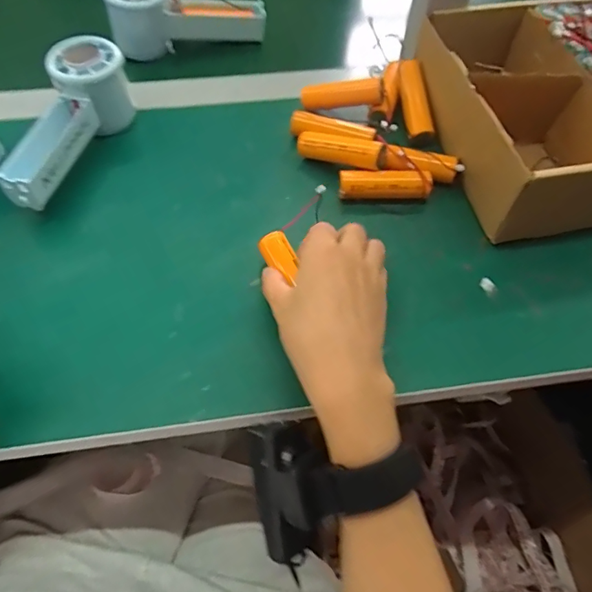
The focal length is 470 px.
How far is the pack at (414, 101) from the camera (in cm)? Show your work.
Opposite edges: (403, 60), (421, 140)
True size ≈ 7.3 cm
Size in the image = √((421 - 403)² + (140 - 60)²) = 82 px
Depth = focal length × true size / size in the image = 470 × 7.3 / 82 = 41.8 cm
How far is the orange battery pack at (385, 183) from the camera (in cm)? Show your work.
Opposite edges: (339, 185), (432, 185)
True size ≈ 7.5 cm
Size in the image = 432 - 339 = 93 px
Depth = focal length × true size / size in the image = 470 × 7.5 / 93 = 37.9 cm
